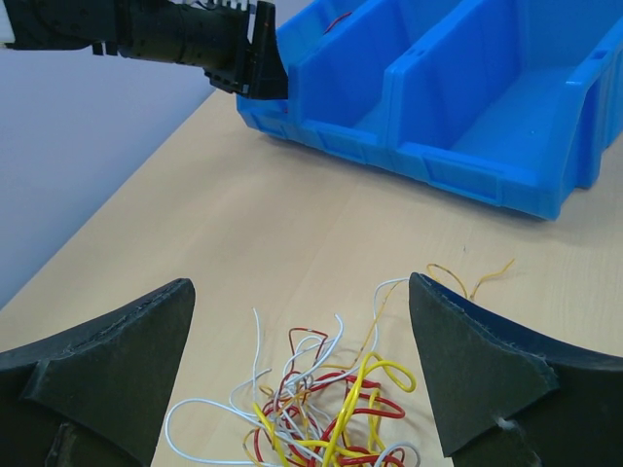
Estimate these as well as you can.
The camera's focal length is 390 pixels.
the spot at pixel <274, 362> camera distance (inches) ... 12.7
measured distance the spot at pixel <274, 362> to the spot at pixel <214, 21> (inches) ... 13.0
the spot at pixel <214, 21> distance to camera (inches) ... 14.8
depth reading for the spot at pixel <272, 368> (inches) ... 12.6
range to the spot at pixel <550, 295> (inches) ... 10.4
